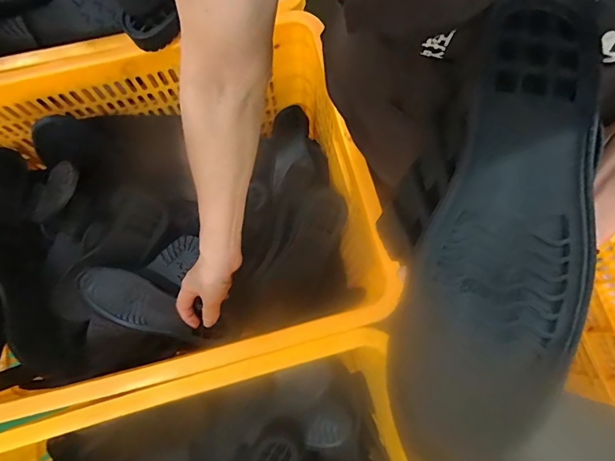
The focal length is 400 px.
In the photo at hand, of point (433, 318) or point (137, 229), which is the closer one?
point (433, 318)

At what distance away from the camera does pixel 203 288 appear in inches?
19.51

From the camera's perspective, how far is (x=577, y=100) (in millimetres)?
203

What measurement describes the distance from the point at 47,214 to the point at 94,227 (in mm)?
62

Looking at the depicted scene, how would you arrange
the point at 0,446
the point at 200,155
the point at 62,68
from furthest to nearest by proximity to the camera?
the point at 62,68 → the point at 0,446 → the point at 200,155

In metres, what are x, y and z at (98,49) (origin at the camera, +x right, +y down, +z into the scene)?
(-0.275, -0.237, 0.520)

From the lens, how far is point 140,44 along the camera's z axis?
511 mm

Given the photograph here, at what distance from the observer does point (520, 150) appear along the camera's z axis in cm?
20.1

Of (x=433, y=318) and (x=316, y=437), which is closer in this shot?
(x=433, y=318)

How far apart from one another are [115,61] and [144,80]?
5.1 centimetres

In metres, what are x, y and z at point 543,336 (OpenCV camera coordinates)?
(0.112, 0.050, 0.188)

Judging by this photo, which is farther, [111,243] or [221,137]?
[111,243]

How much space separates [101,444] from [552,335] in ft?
2.338

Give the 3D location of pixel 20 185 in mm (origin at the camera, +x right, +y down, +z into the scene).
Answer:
(-474, -74, 652)

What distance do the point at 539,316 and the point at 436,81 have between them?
197 millimetres

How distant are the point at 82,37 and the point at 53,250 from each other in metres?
0.316

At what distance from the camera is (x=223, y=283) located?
19.65 inches

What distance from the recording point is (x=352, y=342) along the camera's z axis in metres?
0.430

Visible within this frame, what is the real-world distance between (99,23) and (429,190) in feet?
1.635

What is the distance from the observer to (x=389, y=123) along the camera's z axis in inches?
15.01

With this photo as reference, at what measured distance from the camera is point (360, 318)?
43.8cm

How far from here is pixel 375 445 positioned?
2.216 feet

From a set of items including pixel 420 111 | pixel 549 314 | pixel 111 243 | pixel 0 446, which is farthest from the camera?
pixel 111 243
